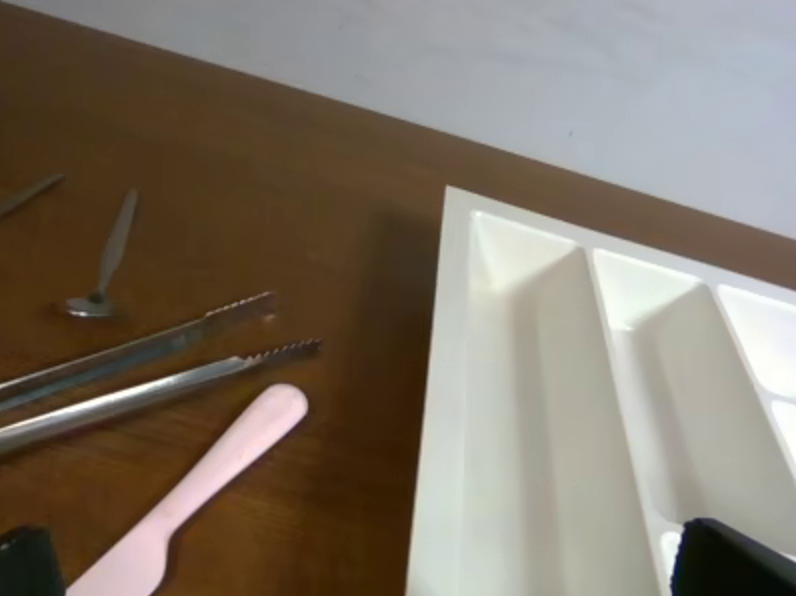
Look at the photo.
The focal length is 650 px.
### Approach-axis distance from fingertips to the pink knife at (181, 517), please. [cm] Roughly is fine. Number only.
12

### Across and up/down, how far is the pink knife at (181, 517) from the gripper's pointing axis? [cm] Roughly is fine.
7 to the left, then 10 down

